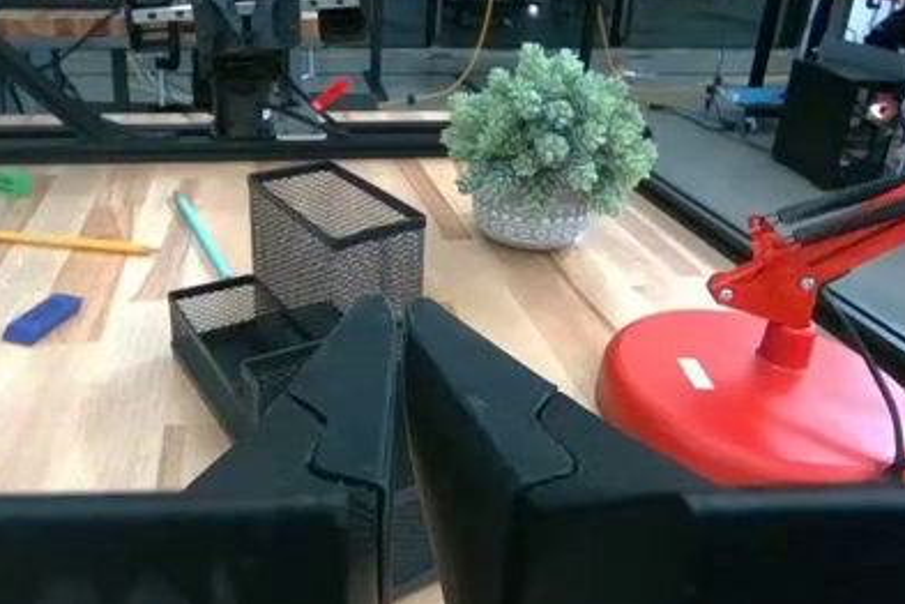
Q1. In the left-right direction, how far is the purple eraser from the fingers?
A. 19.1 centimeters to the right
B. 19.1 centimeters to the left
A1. B

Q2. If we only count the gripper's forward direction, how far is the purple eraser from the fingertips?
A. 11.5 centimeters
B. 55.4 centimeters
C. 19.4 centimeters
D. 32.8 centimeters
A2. D

